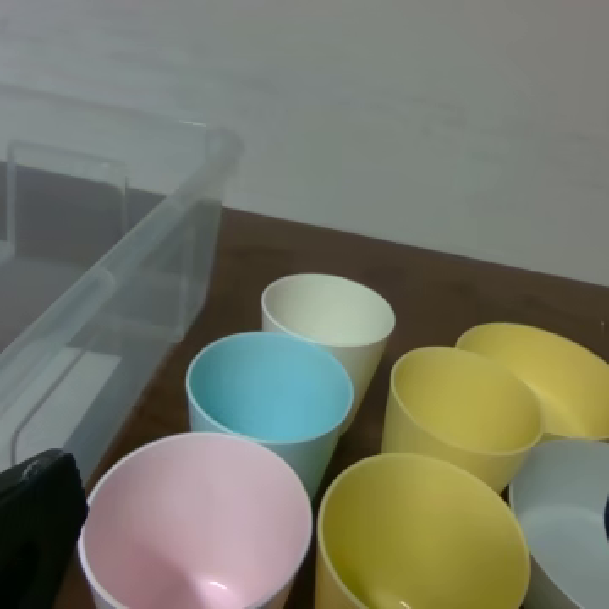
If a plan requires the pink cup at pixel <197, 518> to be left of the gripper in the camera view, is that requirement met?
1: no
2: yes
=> 2: yes
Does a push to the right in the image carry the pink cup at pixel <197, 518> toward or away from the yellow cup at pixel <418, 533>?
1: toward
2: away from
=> 1: toward
